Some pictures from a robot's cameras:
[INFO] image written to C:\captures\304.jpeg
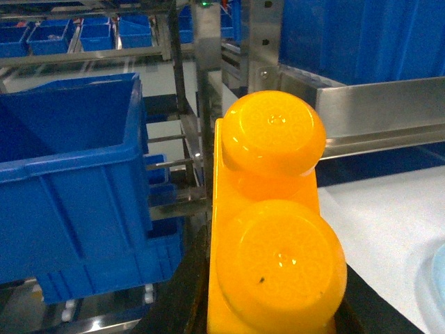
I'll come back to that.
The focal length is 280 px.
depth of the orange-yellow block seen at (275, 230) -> 6.2 cm from the camera.
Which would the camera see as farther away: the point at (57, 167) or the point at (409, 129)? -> It would be the point at (409, 129).
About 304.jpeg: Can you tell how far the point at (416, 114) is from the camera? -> It's roughly 39.5 cm from the lens.
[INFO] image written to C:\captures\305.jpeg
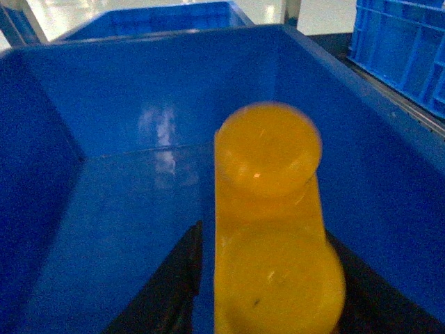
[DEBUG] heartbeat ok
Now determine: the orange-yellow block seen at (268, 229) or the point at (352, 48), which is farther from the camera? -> The point at (352, 48), it's more distant.
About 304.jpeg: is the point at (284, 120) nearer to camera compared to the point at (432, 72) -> Yes.
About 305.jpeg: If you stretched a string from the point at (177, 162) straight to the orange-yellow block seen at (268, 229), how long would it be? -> roughly 35.0 cm
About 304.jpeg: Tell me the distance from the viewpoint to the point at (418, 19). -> 34.5 cm.
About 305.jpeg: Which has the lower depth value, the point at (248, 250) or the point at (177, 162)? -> The point at (248, 250) is nearer.
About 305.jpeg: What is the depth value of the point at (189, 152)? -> Estimated at 42.4 cm.
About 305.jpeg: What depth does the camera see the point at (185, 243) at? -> About 7.8 cm from the camera.
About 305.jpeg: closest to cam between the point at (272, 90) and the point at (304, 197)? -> Looks like the point at (304, 197).
